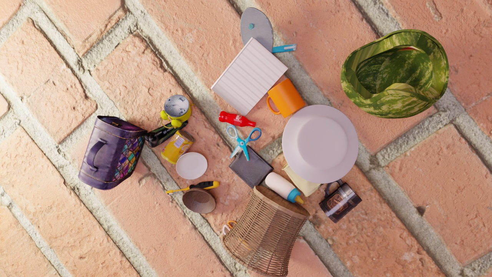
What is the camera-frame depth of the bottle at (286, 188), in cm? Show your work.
Opposite edges: (266, 176), (304, 202)
Physical size parallel to the image plane: about 14.5 cm
Size in the image = sqrt((304 - 266)^2 + (202 - 176)^2) = 46 px
Focal length: about 350 px
Distance from the camera = focal length * physical size / size in the image = 350 * 14.5 / 46 = 110.3 cm
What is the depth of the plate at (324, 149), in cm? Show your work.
Opposite edges: (320, 104), (320, 183)
Physical size parallel to the image plane: about 24.0 cm
Size in the image = 183 - 104 = 79 px
Distance from the camera = focal length * physical size / size in the image = 350 * 24.0 / 79 = 106.3 cm
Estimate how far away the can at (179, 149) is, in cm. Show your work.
Opposite edges: (188, 133), (166, 160)
Physical size parallel to the image plane: about 11.6 cm
Size in the image = sqrt((188 - 166)^2 + (160 - 133)^2) = 35 px
Distance from the camera = focal length * physical size / size in the image = 350 * 11.6 / 35 = 116.0 cm
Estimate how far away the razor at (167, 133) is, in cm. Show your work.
Opposite edges: (147, 141), (188, 121)
Physical size parallel to the image plane: about 15.2 cm
Size in the image = sqrt((188 - 147)^2 + (141 - 121)^2) = 46 px
Distance from the camera = focal length * physical size / size in the image = 350 * 15.2 / 46 = 115.7 cm
